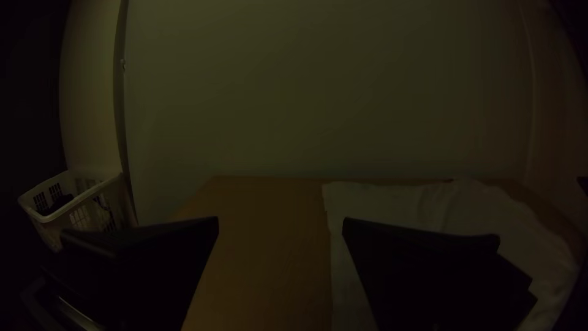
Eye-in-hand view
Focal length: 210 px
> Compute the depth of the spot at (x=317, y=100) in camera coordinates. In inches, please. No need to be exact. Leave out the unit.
21
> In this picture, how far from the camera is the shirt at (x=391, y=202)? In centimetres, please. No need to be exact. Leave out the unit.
40
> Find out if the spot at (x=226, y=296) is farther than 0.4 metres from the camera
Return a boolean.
false
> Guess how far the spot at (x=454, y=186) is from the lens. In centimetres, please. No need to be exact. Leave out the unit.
45
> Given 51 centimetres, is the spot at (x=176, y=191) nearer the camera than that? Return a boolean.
false
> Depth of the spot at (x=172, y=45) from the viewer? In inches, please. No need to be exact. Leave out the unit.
20
